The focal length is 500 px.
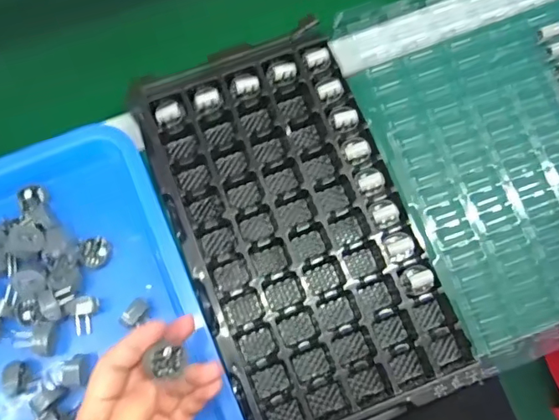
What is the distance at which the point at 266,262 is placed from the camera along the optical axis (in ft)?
1.519

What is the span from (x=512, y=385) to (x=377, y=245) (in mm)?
895

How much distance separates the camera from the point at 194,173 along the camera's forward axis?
0.485m

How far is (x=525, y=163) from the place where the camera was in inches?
19.02

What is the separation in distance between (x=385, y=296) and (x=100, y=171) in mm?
289

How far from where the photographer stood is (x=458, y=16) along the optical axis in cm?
52.1

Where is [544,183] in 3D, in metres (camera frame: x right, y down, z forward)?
(0.247, -0.024, 0.476)

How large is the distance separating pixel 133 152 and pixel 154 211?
57 millimetres

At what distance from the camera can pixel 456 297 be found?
1.455 ft

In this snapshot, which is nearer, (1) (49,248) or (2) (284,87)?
(1) (49,248)

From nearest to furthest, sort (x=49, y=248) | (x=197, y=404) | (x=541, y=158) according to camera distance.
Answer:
(x=197, y=404), (x=49, y=248), (x=541, y=158)

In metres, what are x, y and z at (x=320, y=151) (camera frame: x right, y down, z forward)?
(0.037, -0.054, 0.472)

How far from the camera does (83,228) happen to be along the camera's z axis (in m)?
0.468

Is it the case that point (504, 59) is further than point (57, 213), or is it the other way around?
point (504, 59)

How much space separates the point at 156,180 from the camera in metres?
0.453

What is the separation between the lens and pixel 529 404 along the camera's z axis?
1.129 meters

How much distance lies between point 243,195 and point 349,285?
0.132 metres

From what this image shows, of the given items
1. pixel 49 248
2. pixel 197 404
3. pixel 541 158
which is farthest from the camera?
pixel 541 158

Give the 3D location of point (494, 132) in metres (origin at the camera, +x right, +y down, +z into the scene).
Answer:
(0.207, -0.073, 0.494)

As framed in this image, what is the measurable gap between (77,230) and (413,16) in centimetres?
38.9

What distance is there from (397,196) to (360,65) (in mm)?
145

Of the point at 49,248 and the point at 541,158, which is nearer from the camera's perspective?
the point at 49,248

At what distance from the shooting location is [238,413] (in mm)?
399
